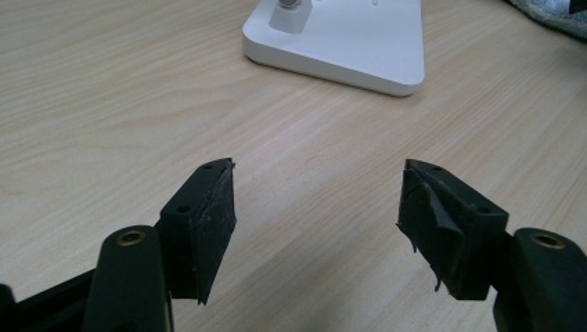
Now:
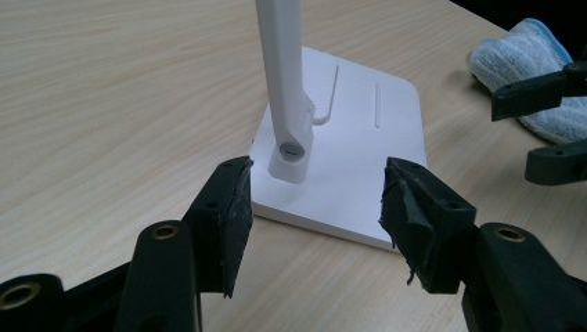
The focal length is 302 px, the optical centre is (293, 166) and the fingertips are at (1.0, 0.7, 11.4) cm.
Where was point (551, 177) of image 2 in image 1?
out of view
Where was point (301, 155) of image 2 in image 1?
[298, 3]
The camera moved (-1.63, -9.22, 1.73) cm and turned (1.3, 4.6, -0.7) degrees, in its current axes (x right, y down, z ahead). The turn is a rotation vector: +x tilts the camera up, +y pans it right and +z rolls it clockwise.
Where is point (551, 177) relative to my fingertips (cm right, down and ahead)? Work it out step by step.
Same point in image 1: out of view, so can't triangulate
Depth ≈ 15.7 cm
Right of the camera ≈ 13.6 cm
Down from the camera ≈ 0.6 cm
Offset = (right, down, depth) - fingertips = (13.6, 0.6, 15.7) - (1.0, 0.7, 11.4) = (12.6, -0.1, 4.3) cm
Would the fingertips close on that exact spot? no
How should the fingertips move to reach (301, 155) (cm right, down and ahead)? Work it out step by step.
Same point in image 1: (298, 3)
Lens distortion: small
Corrected for the turn = (298, 3) rotated by (-1.3, -4.6, 0.7) degrees = (276, 11)
Parallax in y = 11 - 155 = -144 px
Pixels from centre = 11 - 166 = -155 px
Depth = (focal length × move down - pixels from centre × move ahead) / parallax = (302 × (-9.22) - (-155) × 1.73) / (-144) = (-2784.44 - (-268.15)) / (-144) = -2516.29 / (-144) = 17.5 cm
Right of the camera = (x - centre x) × depth / focal length = (301 - 293) × 17.5 / 302 = 0.5 cm
Down from the camera = (y - centre y) × depth / focal length = (155 - 166) × 17.5 / 302 = -0.6 cm
Offset = (right, down, depth) - fingertips = (0.5, -0.6, 17.5) - (1.0, 0.7, 11.4) = (-0.5, -1.3, 6.1) cm
Would the fingertips close on that exact spot? no
